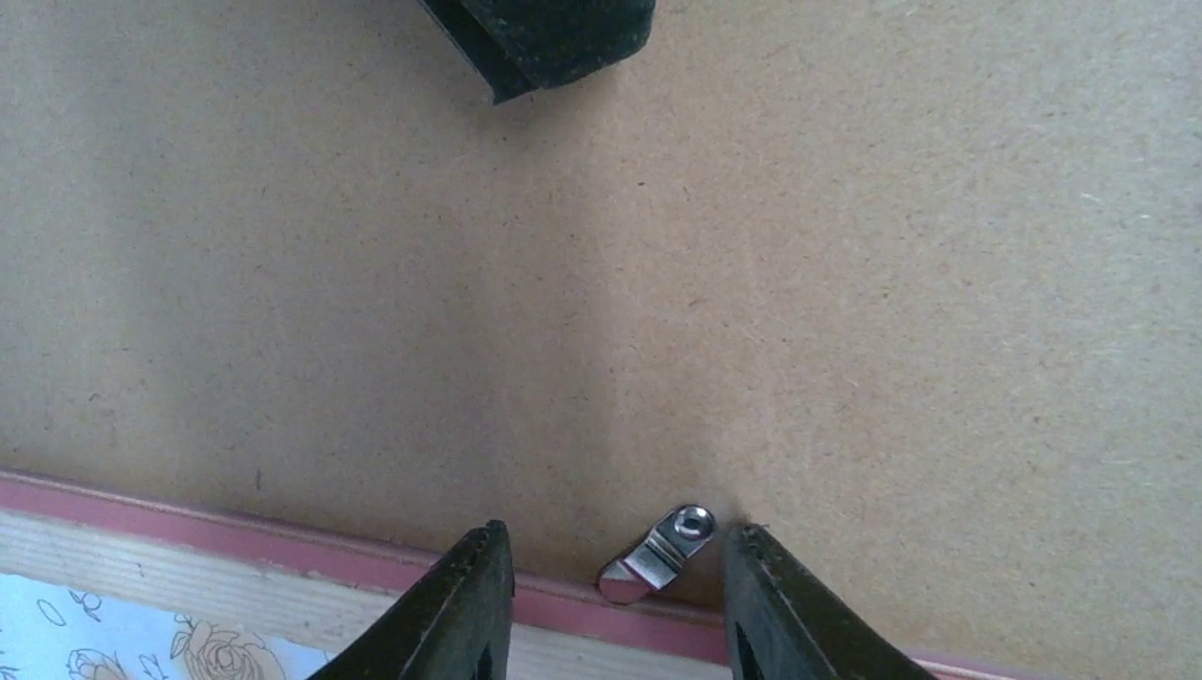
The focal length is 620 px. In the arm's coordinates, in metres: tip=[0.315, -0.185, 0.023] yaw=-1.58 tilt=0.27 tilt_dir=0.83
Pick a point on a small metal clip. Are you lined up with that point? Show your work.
Small metal clip: pixel (644, 570)
Where the gripper would land: (618, 550)
Error right in the picture ≈ 0.004 m
Error up in the picture ≈ -0.003 m
Picture right, in the arm's axes = (cos(yaw), sin(yaw)) = (cos(-1.58), sin(-1.58)) = (-0.009, -1.000)
Picture up, in the arm's axes = (-sin(yaw), cos(yaw)) = (1.000, -0.009)
Move = error right × picture right + error up × picture up = 0.004 × (-0.009, -1.000) + (-0.003) × (1.000, -0.009) = (-0.003, -0.004) m
Target = tip + move = (0.315, -0.185) + (-0.003, -0.004) = (0.312, -0.189) m
Length of the move = √((-0.003)² + (-0.004)²) = 0.005 m
Lined up (within 0.02 m)? 0.005 < 0.02, so yes
